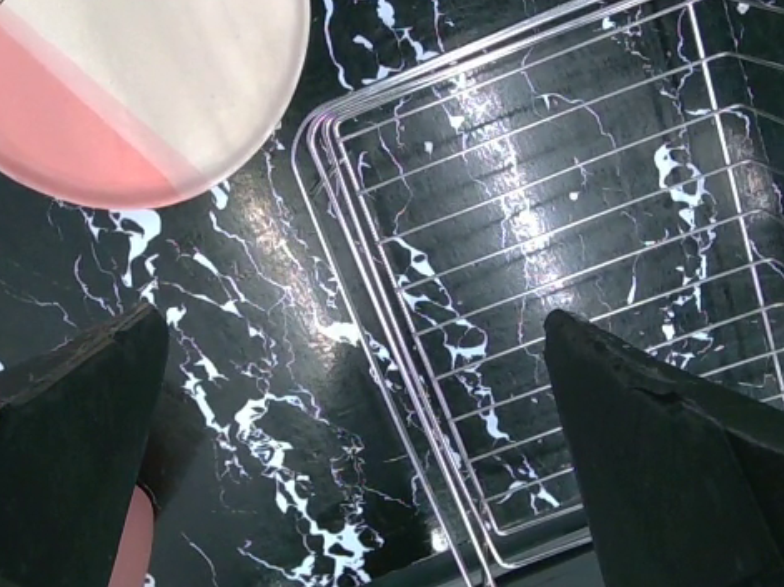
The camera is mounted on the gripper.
Without touching the camera, which way should the dish rack at (654, 160) be moved sideways so that it's centred horizontally in the frame?
left
Would the fingertips stop short of the dish rack at (654, 160) with the gripper advancing 300 mm?
no
